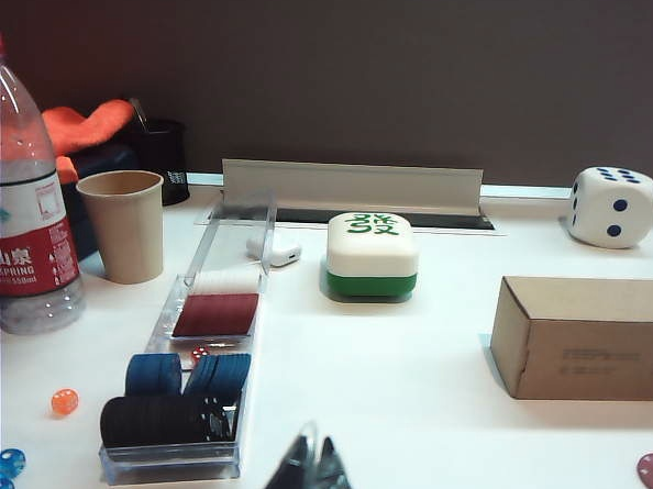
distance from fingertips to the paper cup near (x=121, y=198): 16.0 inches
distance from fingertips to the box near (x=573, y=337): 11.4 inches
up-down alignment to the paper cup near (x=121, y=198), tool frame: 3.5 inches down
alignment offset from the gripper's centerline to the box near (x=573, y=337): 6.0 inches right and 5.3 inches down
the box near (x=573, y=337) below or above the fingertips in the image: above
